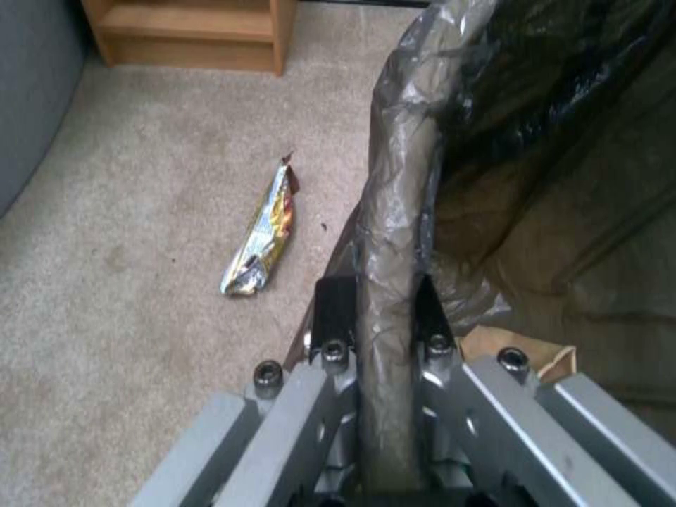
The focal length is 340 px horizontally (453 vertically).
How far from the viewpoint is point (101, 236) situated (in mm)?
505

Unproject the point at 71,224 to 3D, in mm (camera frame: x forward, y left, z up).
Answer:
(512, 395, 34)

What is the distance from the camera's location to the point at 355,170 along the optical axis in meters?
0.603

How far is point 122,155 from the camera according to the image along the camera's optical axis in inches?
23.60

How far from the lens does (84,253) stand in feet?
1.600

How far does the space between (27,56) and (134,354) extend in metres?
0.448

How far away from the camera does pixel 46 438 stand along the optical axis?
362 millimetres

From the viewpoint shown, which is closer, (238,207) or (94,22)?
(238,207)

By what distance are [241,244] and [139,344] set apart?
15.9 centimetres

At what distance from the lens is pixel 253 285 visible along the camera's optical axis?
0.464 m

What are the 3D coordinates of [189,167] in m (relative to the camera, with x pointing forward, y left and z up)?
(0.593, 0.255, 0.113)

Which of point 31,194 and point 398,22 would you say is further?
point 398,22

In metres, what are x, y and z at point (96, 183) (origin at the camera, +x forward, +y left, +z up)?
(0.560, 0.391, 0.088)

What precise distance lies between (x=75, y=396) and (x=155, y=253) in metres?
0.164

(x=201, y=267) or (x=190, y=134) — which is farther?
(x=190, y=134)

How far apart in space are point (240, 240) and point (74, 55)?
19.33 inches

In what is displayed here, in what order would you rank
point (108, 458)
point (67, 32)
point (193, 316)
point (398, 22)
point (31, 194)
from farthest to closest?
point (398, 22), point (67, 32), point (31, 194), point (193, 316), point (108, 458)

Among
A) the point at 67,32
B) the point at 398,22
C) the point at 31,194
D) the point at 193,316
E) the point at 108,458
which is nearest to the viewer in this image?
the point at 108,458

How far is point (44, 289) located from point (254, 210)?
0.929 feet

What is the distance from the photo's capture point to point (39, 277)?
1.519ft

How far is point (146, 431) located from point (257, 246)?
208 mm

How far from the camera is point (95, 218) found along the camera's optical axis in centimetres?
52.2

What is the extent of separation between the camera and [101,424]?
37.2cm
